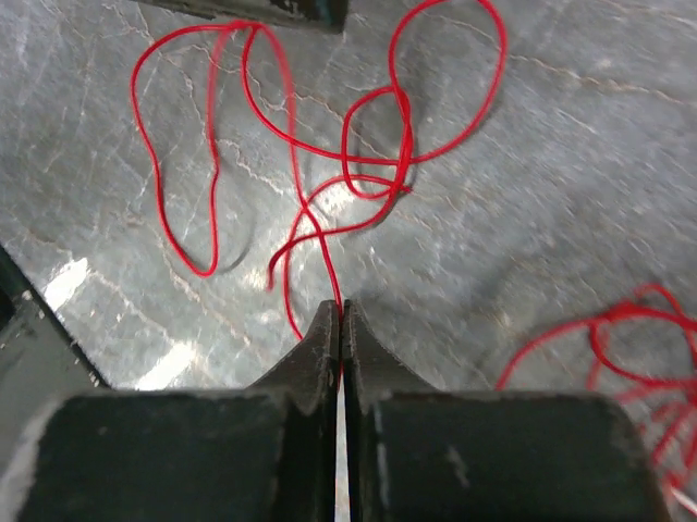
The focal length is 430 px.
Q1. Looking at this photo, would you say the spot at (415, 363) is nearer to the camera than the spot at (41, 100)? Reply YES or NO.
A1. YES

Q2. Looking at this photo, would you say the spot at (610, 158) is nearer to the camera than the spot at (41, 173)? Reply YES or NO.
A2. YES

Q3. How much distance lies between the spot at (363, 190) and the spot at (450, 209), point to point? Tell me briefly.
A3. Somewhere around 3.2 centimetres.

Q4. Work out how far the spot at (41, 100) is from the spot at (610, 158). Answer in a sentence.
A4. It's about 22.9 centimetres.

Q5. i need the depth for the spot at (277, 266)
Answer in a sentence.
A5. The depth is 16.6 centimetres.

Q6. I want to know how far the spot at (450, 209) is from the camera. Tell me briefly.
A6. 14.7 centimetres or so.

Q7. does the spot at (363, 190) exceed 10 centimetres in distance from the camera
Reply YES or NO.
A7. YES

